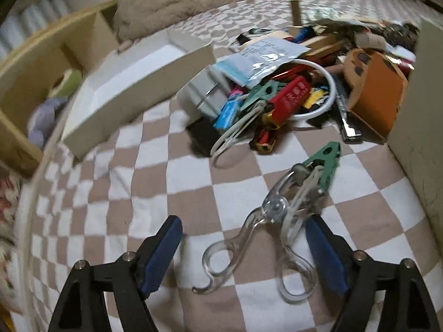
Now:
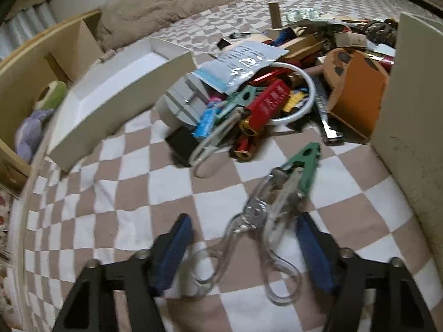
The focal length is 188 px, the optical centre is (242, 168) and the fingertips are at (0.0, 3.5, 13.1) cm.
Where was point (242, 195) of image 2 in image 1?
[262, 187]
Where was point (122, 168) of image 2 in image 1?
[139, 156]
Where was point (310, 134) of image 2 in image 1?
[330, 133]
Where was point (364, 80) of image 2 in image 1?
[383, 82]
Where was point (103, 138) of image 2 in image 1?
[120, 126]
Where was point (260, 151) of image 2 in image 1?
[280, 145]
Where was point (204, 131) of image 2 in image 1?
[225, 123]
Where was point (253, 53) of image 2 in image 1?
[275, 49]
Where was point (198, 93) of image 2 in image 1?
[219, 85]
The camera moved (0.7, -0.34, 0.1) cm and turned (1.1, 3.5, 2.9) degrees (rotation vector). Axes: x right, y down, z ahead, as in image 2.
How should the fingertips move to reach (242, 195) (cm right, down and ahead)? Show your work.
Same point in image 1: (262, 187)
Lens distortion: small
Corrected for the turn = (262, 187) rotated by (-1.1, -3.5, -2.9) degrees = (252, 190)
Parallax in x = 252 − 242 = 10 px
Pixels from centre = 252 − 242 = 10 px
Depth = (focal length × move right − pixels from centre × move ahead) / parallax = (188 × 0.7 − 10 × 0.1) / 10 = (131.6 − 1) / 10 = 130.6 / 10 = 13.1 cm
Right of the camera = (x − centre x) × depth / focal length = (242 − 242) × 13.1 / 188 = 0.0 cm
Down from the camera = (y − centre y) × depth / focal length = (195 − 168) × 13.1 / 188 = 1.9 cm
Offset = (right, down, depth) − fingertips = (0.0, 1.9, 13.1) − (0.0, 3.5, 13.1) = (0.0, -1.6, 0.0) cm
Is that point where the fingertips would close? maybe
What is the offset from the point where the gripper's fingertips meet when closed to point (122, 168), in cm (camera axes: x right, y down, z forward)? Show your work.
Same point in image 1: (139, 156)
Lens distortion: too large to triangulate
Estimated depth ≈ 17.4 cm
Right of the camera ≈ -13.0 cm
Down from the camera ≈ 0.0 cm
Offset = (right, down, depth) − fingertips = (-13.0, 0.0, 17.4) − (0.0, 3.5, 13.1) = (-13.0, -3.5, 4.3) cm
Is that point where the fingertips would close? no
